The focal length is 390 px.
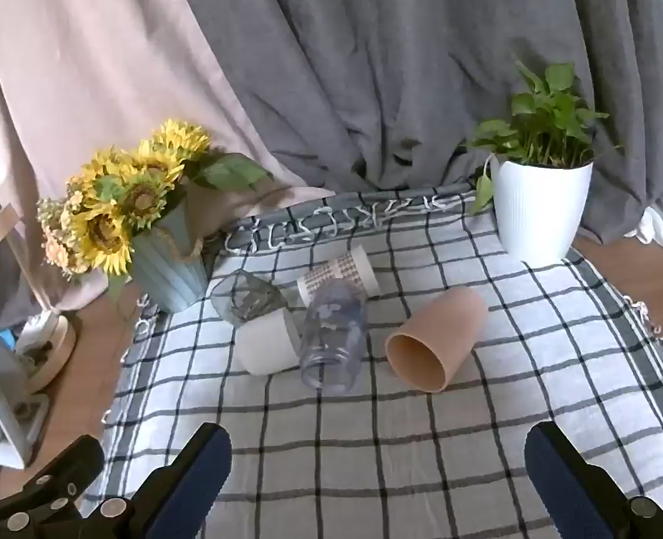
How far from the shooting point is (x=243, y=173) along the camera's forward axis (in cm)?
55.3

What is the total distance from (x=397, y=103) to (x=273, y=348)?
0.380 m

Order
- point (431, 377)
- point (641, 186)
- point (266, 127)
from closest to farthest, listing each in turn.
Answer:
1. point (431, 377)
2. point (641, 186)
3. point (266, 127)

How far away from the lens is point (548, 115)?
0.382 metres

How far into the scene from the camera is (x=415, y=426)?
0.343 metres

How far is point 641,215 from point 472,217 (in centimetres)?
28.0

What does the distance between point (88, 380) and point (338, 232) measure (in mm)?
486

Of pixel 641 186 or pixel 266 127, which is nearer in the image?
pixel 641 186

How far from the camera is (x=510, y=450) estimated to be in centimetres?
29.5

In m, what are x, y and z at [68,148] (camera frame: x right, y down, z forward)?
(-0.446, -0.216, 0.519)

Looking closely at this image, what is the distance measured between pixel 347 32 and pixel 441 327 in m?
0.421

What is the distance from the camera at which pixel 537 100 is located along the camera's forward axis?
373 millimetres

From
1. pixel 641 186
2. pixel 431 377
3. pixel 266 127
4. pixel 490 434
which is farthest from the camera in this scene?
pixel 266 127

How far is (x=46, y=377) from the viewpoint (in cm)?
52.8

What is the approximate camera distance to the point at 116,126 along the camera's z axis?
1.777 ft

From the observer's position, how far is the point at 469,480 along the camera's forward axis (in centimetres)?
28.4

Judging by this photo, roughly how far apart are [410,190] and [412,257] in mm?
140

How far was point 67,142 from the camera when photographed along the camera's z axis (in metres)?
0.514

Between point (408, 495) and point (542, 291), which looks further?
point (542, 291)

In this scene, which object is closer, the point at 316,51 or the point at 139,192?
the point at 139,192

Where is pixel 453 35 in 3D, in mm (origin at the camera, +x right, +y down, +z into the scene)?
(168, -358, 484)

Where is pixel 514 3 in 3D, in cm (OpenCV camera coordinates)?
(22.6, -36.8, 38.6)

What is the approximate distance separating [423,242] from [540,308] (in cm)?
21.3
